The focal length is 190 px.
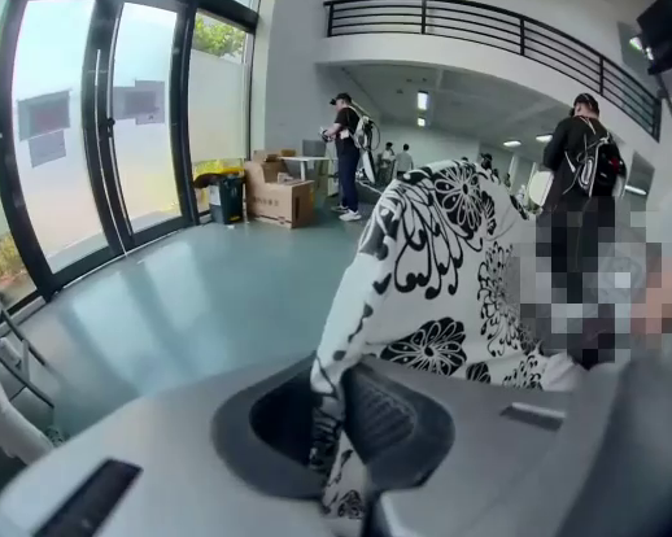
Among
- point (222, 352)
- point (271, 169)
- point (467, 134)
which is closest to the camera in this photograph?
point (222, 352)

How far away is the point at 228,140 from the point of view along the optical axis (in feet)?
5.89

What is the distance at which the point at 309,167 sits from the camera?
8.652ft

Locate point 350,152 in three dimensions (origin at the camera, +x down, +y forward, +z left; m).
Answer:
(-1.336, 2.031, -0.182)

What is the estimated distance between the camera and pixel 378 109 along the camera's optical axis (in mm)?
4977

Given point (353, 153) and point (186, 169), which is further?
point (353, 153)

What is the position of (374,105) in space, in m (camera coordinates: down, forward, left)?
(-4.883, 4.750, -1.209)

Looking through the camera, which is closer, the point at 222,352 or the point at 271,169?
the point at 222,352

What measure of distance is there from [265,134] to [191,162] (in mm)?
924

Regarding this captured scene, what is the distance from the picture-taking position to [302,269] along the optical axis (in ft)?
4.48

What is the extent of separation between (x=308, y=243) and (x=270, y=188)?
0.72m

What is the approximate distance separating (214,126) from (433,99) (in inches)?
182.21

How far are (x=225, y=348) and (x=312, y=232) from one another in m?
1.38

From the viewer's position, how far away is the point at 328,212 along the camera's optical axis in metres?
2.59

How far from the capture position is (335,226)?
7.037 ft

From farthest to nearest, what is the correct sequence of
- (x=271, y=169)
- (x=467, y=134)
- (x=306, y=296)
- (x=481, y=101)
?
1. (x=467, y=134)
2. (x=481, y=101)
3. (x=271, y=169)
4. (x=306, y=296)

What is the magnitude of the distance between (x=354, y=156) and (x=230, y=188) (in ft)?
4.70

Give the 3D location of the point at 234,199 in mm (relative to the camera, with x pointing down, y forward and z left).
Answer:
(-734, 1848, 1082)

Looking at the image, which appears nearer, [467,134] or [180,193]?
[180,193]

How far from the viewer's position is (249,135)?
1979 millimetres

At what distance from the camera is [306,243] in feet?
5.61

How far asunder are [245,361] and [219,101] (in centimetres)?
242.7

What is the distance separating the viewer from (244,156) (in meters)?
2.08
